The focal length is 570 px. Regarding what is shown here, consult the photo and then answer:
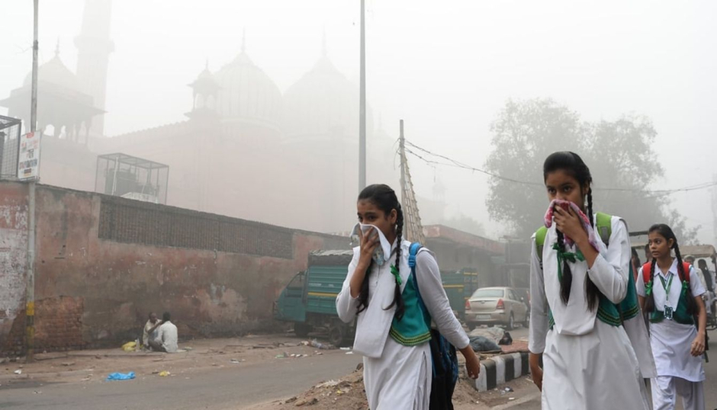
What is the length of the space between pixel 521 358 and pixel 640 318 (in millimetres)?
5883

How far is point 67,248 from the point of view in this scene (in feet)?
43.2

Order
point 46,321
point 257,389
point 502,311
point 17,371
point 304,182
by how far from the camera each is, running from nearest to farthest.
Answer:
point 257,389 → point 17,371 → point 46,321 → point 502,311 → point 304,182

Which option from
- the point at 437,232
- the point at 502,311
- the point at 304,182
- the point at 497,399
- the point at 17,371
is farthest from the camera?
the point at 304,182

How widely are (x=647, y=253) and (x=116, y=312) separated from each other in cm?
1187

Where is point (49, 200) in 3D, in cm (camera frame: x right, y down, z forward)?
(-703, -10, 1293)

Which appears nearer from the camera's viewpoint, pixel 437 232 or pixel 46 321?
pixel 46 321

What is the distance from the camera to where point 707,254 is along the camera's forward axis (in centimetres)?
1538

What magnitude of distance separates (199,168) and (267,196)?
5.13 meters

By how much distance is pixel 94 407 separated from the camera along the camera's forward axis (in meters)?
6.86

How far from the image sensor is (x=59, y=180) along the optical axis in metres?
32.5

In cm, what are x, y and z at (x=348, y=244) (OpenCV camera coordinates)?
(-38, 155, 2242)

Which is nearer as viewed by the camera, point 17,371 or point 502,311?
point 17,371

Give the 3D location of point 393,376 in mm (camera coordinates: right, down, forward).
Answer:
(158, 783, 2588)

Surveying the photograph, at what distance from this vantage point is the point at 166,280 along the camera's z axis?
1534 centimetres

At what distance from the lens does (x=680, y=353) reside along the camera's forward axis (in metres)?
4.61

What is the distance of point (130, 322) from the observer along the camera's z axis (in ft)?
46.4

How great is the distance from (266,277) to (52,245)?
7.18 metres

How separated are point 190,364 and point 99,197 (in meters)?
5.38

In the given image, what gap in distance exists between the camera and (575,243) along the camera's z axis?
2.26m

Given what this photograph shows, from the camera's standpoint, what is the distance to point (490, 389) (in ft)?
22.9

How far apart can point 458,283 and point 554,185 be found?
17.7 meters

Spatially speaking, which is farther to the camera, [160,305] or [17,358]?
[160,305]
